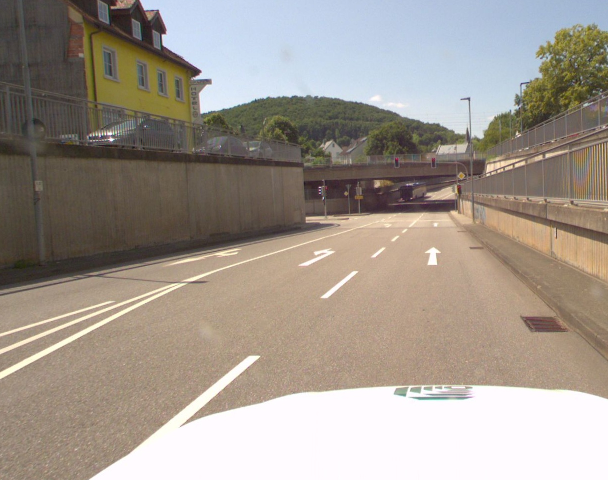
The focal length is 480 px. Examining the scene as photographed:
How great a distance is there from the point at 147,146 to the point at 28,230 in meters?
5.67

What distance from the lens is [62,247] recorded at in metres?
14.8

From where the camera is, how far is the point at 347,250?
15.9 m

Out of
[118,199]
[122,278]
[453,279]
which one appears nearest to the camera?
[453,279]

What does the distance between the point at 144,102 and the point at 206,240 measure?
1587cm

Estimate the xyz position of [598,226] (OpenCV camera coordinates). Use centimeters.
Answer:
(467, -18, 686)

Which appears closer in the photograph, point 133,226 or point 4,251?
point 4,251

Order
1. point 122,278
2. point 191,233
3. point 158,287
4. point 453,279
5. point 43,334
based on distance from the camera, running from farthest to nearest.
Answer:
point 191,233, point 122,278, point 158,287, point 453,279, point 43,334

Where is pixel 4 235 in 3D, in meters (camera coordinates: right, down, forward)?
(-6.50, -0.18, 13.16)

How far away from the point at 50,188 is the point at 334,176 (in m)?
54.3

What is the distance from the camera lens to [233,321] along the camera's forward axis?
6.75 meters

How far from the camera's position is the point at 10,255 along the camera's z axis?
526 inches

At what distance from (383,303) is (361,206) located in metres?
68.5

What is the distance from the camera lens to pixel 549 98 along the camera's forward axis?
2653cm

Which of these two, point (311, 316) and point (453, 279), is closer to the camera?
point (311, 316)

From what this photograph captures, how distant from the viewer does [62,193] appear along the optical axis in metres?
14.8

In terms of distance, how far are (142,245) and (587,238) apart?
47.6 feet

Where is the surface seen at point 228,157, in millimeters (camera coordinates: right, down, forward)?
(-3291, -3916, 24347)

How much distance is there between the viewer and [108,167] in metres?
16.5

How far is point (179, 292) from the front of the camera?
9238mm

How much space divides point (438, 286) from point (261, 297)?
9.93 feet

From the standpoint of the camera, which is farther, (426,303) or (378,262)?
(378,262)

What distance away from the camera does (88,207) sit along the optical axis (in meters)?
15.7
